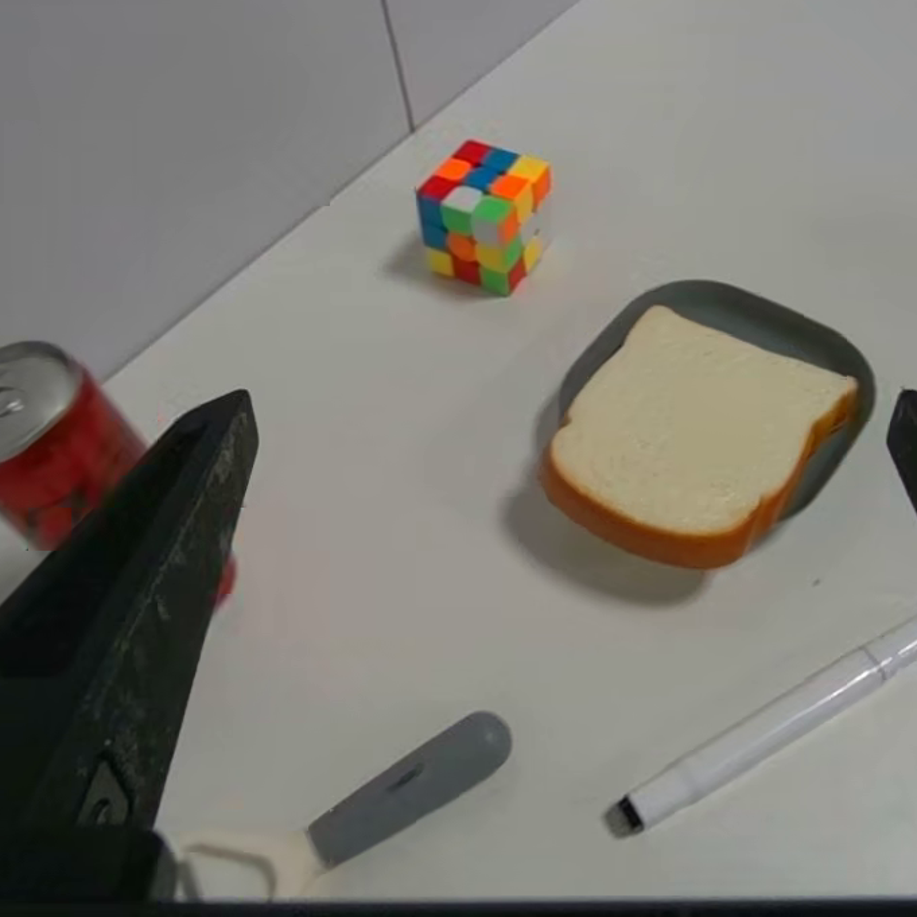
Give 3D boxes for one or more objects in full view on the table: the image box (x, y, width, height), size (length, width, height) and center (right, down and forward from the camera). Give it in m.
1. gray handled utensil: [179, 712, 333, 187]; [0.128, 0.031, 0.019]; [-0.039, 0.138, 0.339] m

